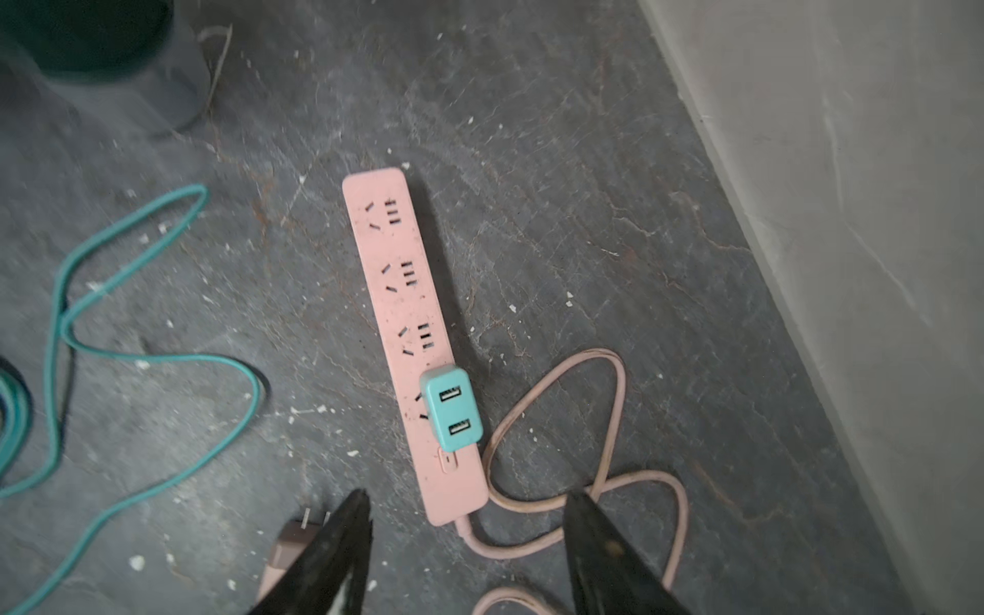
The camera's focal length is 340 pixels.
Would a small rightward step of the gripper, as seen by the wrist camera, shrink its side-to-side gap to the pink power strip? no
Cropping slivers off the image's lower edge, which object is lost sooner, the pink power strip or the teal USB plug? the teal USB plug
